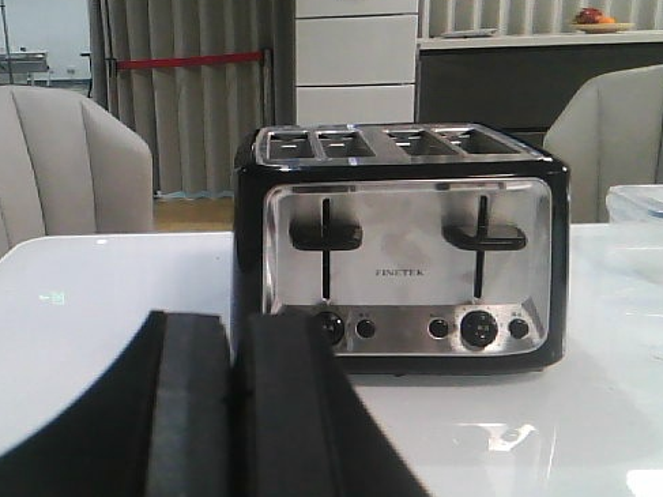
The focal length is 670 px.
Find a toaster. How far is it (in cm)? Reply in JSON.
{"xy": [417, 237], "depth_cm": 50.5}
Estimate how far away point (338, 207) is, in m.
0.503
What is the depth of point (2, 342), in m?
0.633
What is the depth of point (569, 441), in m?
0.448
